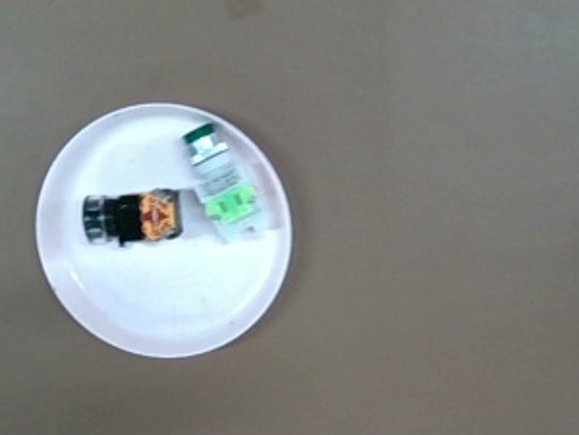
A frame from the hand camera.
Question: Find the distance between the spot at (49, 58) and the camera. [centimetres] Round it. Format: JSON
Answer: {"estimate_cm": 55}

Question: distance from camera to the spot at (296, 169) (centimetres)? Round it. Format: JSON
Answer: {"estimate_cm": 55}

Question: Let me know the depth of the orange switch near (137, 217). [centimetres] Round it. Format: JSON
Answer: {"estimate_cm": 53}

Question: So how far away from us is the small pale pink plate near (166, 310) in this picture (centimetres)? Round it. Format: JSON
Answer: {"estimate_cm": 56}

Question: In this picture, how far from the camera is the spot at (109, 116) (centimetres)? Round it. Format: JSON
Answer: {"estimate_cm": 53}

